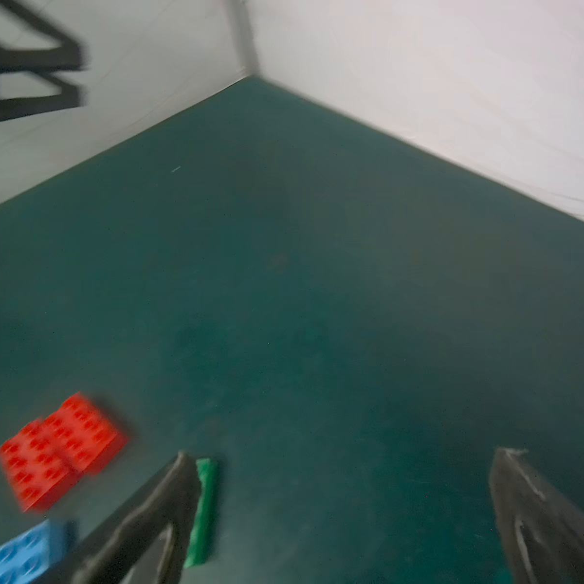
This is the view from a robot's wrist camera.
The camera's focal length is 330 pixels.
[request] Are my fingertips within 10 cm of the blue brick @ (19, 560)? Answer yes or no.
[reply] no
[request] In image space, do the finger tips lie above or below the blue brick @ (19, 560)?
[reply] above
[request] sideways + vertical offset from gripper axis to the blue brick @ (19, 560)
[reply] left 23.2 cm, then down 18.7 cm
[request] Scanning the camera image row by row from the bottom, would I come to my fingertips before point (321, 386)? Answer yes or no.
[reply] yes
